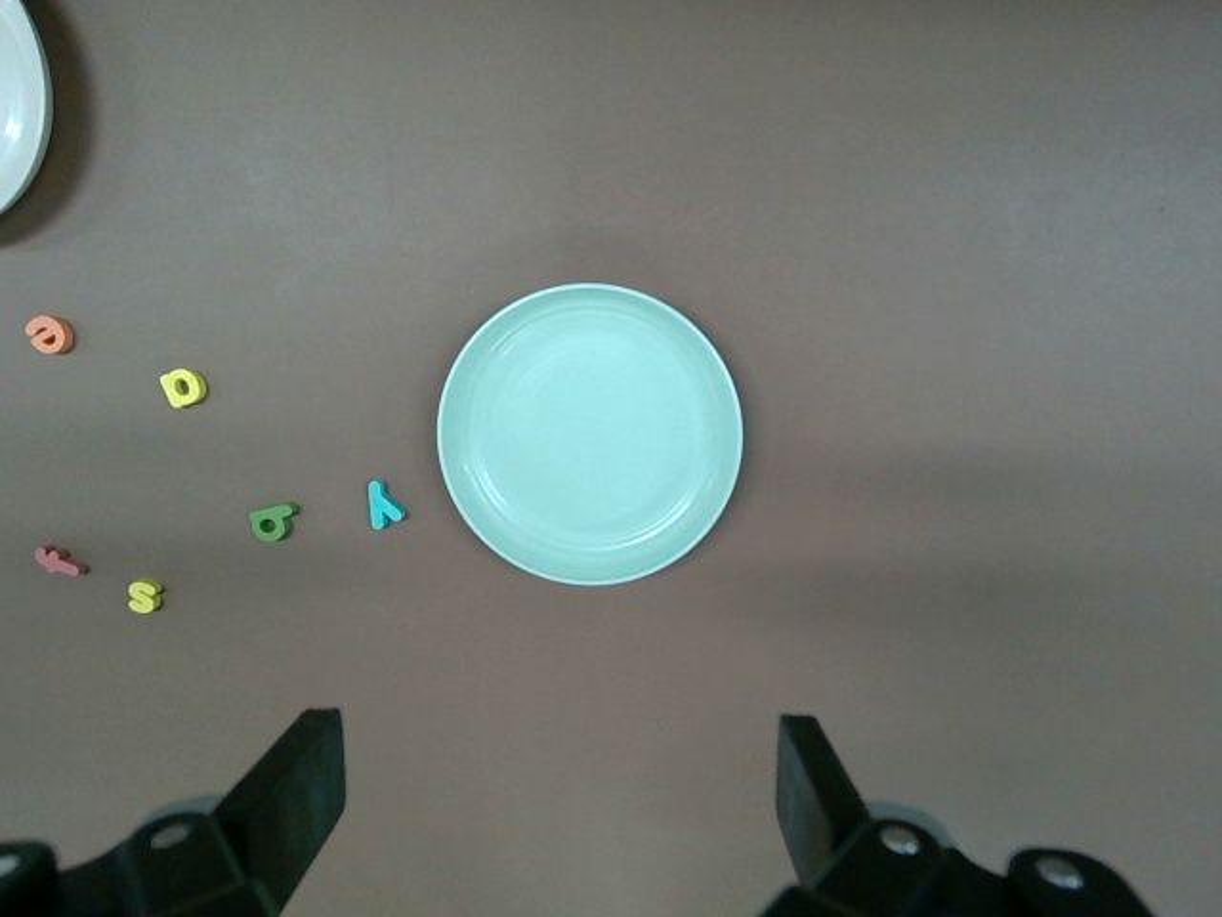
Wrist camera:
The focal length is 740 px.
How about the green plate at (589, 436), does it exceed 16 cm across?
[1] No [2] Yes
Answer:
[2]
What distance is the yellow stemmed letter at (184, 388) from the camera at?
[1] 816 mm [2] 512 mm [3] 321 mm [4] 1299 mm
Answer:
[2]
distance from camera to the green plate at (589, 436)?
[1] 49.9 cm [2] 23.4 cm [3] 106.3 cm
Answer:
[1]
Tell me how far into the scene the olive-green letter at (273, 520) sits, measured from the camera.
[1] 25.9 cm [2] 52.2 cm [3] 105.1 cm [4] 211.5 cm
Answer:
[2]
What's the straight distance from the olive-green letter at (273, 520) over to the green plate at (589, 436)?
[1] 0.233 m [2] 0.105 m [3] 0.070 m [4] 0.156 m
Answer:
[1]
